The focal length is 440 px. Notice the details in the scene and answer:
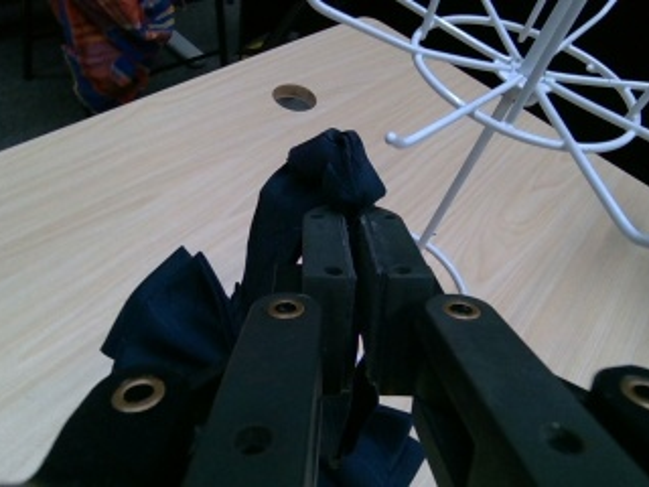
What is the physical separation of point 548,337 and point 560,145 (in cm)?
25.5

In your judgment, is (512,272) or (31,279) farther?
(512,272)

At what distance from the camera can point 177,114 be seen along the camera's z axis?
1.424 ft

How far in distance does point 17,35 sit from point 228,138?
4.864 ft

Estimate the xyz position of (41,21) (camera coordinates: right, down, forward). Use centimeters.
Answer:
(-87.9, -69.0, 134.4)

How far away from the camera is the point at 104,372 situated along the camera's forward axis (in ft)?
0.90

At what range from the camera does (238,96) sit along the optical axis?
1.549 ft

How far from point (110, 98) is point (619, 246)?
1.02 m

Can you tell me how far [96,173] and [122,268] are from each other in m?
0.10

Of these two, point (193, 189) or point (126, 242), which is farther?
point (193, 189)

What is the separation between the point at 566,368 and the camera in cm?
35.3

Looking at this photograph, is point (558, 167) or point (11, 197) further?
point (558, 167)

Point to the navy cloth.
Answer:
(325, 177)

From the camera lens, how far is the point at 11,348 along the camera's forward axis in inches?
10.65

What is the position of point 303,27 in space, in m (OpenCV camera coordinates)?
(-0.076, -0.766, 1.555)

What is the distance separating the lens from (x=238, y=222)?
14.57 inches

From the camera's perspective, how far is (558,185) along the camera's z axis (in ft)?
1.64

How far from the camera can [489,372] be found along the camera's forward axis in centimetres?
6.0
